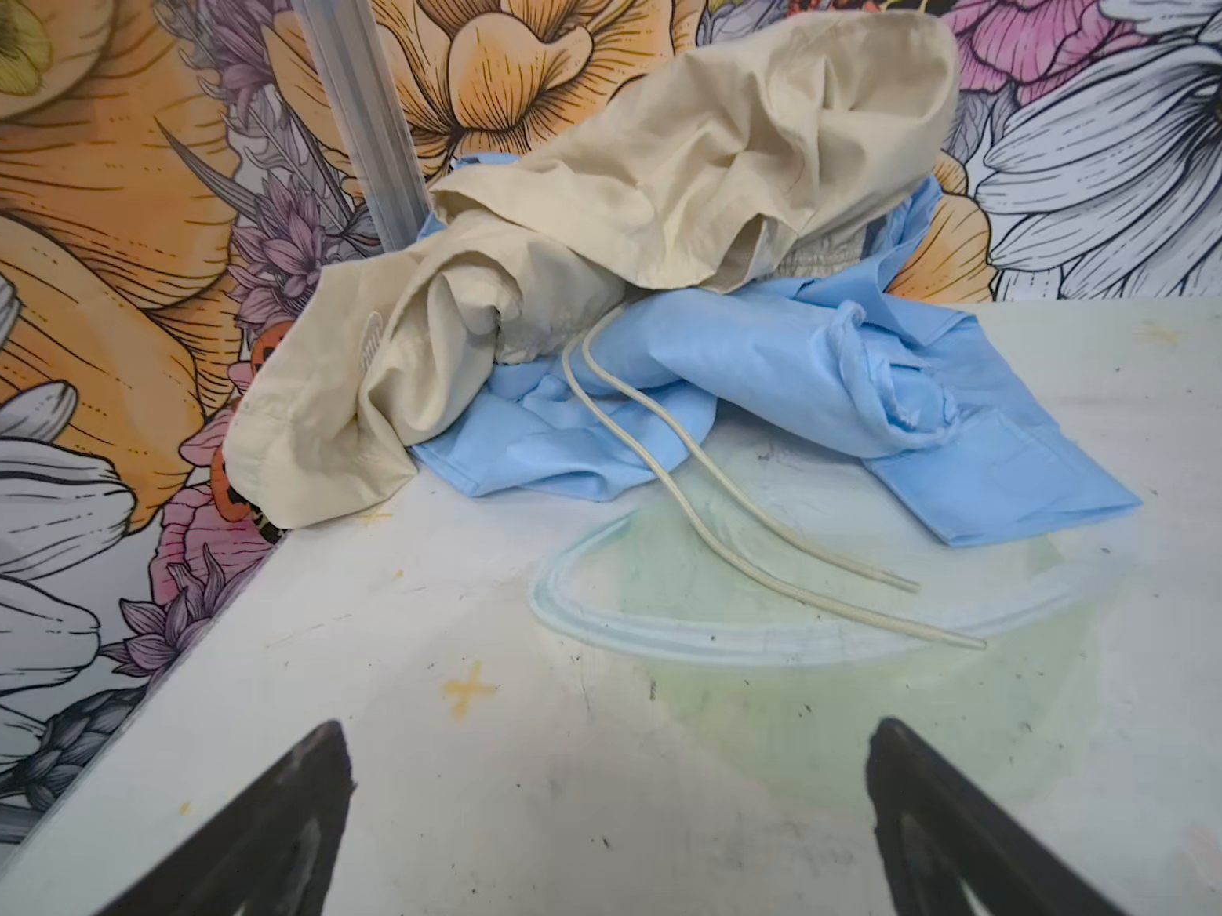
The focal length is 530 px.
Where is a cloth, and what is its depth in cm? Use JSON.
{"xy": [747, 158], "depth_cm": 30.9}
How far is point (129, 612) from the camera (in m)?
0.293
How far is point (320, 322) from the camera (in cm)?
27.1
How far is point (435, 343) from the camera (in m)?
0.285
